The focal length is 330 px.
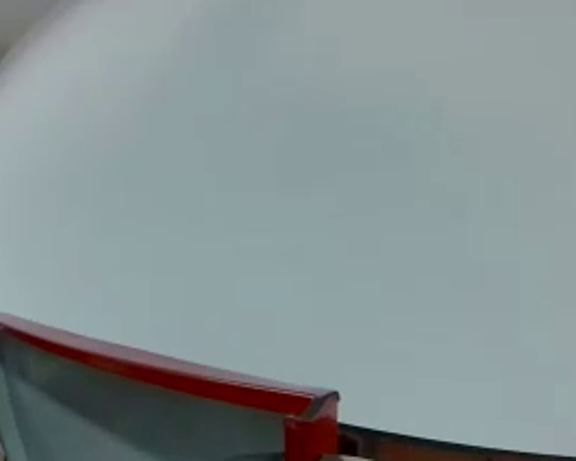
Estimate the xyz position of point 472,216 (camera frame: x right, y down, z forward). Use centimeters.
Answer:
(12.2, -1.2, 20.0)

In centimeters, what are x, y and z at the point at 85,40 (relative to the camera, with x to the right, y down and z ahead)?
(-53.9, -52.1, 77.1)

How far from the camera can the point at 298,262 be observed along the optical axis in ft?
0.792

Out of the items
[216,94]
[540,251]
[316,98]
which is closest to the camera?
[540,251]

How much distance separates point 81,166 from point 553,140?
57.2 centimetres

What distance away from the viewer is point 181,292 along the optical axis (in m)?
0.279

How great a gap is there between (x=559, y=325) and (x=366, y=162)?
0.176 metres

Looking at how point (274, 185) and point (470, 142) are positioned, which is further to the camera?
point (274, 185)

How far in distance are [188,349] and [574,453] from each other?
0.925ft

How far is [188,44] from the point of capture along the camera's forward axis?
0.464 m

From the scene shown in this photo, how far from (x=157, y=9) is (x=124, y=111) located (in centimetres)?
30.9

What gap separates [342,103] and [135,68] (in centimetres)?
41.5

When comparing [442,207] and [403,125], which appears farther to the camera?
[403,125]

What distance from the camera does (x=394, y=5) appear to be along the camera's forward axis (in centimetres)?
31.5

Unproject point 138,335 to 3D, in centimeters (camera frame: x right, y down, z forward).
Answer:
(-14.2, 9.5, 28.4)

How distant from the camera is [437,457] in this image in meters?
0.248

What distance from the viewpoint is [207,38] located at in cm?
44.4

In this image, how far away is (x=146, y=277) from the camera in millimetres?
306

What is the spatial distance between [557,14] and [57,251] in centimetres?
64.0

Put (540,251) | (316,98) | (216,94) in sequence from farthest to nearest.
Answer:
(216,94) > (316,98) > (540,251)

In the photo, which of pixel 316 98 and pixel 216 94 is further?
pixel 216 94

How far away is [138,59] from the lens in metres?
0.531

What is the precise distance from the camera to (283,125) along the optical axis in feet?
0.997
